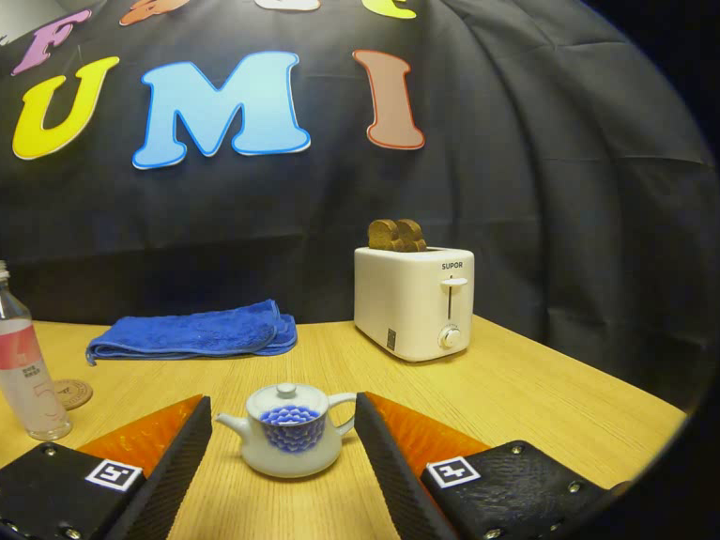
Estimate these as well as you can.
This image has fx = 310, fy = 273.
pixel of the coaster: [72, 393]
closer one (the point at [480, 379], the point at [329, 142]): point at [480, 379]
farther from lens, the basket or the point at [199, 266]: basket not visible
the point at [500, 176] to the lidded teapot @ [289, 437] straight line (cm): 69.7
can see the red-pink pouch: no
